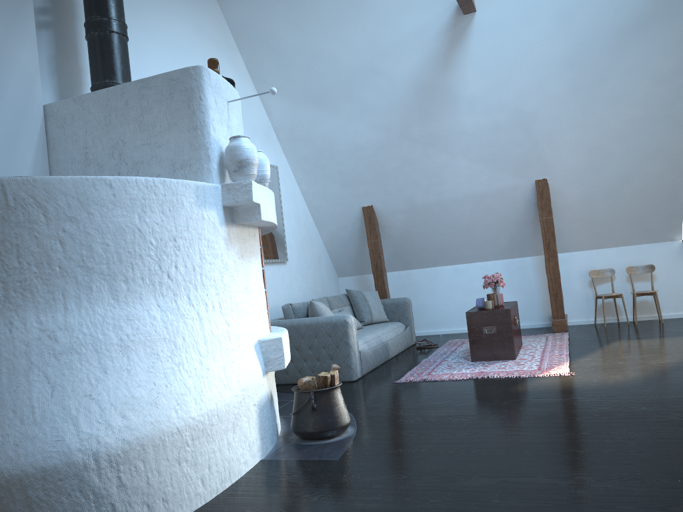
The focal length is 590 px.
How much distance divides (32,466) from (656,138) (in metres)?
6.64

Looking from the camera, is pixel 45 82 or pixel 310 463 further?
pixel 45 82

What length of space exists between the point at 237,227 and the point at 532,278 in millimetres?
5392

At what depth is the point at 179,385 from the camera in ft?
9.14

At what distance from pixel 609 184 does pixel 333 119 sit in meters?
3.37

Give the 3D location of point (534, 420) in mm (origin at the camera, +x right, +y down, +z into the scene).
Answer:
(1154, 983, 3535)

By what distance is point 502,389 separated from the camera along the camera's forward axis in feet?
14.6

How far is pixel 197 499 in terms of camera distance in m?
2.72

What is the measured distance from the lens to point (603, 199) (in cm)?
712

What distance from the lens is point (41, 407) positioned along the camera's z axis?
2371 millimetres

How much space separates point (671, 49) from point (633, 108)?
673 mm

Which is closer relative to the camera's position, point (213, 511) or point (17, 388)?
point (17, 388)

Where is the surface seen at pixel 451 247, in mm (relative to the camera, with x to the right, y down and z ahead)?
(1499, -123, 8080)

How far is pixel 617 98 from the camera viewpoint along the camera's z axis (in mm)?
6294

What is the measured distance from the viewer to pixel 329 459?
3237 millimetres

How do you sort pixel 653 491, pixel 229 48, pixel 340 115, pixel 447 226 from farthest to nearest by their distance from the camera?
pixel 447 226 > pixel 340 115 > pixel 229 48 > pixel 653 491

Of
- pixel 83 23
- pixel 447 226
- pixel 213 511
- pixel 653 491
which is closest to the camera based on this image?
pixel 653 491

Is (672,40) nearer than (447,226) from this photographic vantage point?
Yes

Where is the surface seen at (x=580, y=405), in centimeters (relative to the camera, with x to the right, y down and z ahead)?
(151, 95, 375)

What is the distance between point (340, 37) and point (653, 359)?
4440mm

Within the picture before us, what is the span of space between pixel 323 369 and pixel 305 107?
129 inches

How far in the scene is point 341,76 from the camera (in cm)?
675

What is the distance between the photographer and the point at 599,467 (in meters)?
2.67
